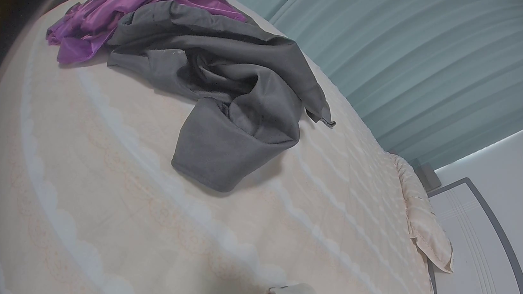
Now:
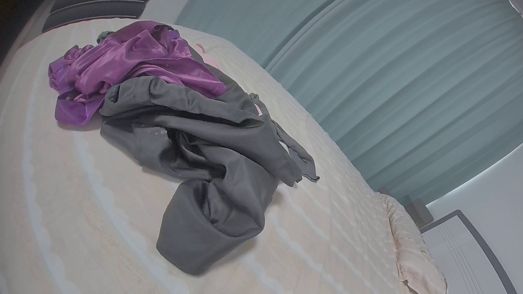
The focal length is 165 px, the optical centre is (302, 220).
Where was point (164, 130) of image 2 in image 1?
[181, 50]
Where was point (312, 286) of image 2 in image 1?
[336, 224]
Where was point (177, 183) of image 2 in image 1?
[193, 104]
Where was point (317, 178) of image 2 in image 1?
[333, 123]
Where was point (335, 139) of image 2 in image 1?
[344, 95]
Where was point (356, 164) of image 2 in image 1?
[365, 121]
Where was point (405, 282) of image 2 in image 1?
[414, 240]
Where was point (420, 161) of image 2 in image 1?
[432, 124]
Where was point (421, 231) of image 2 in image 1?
[429, 195]
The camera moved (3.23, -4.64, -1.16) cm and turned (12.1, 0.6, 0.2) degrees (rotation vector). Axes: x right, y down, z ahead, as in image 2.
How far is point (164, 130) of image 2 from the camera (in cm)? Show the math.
Same point in image 1: (181, 50)
Lens distortion: too large to triangulate
Depth by eye ≈ 13.7 cm
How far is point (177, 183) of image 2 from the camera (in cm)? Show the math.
Same point in image 1: (193, 104)
Lens distortion: too large to triangulate
Depth by eye ≈ 16.6 cm
